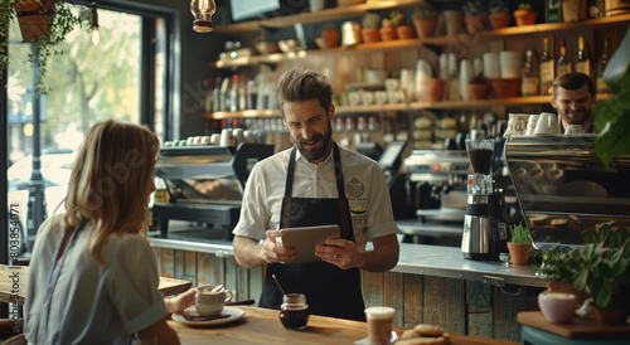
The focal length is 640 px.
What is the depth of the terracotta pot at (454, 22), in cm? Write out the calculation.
Endpoints: (452, 10), (452, 35)
Actual size ≈ 19.8 cm
Size in the image = 35 − 10 = 25 px
Distance = focal length × actual size ÷ size in the image = 640 × 19.8 ÷ 25 = 506.9 cm
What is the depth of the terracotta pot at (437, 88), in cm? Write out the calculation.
Endpoints: (435, 77), (435, 102)
Actual size ≈ 19.7 cm
Size in the image = 102 − 77 = 25 px
Distance = focal length × actual size ÷ size in the image = 640 × 19.7 ÷ 25 = 504.3 cm
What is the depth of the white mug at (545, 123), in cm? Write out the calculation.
Endpoints: (532, 132), (558, 132)
Actual size ≈ 10.2 cm
Size in the image = 558 − 532 = 26 px
Distance = focal length × actual size ÷ size in the image = 640 × 10.2 ÷ 26 = 251.1 cm
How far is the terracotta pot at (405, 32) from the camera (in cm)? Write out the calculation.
Endpoints: (396, 32), (414, 32)
Actual size ≈ 14.8 cm
Size in the image = 414 − 396 = 18 px
Distance = focal length × actual size ÷ size in the image = 640 × 14.8 ÷ 18 = 526.2 cm
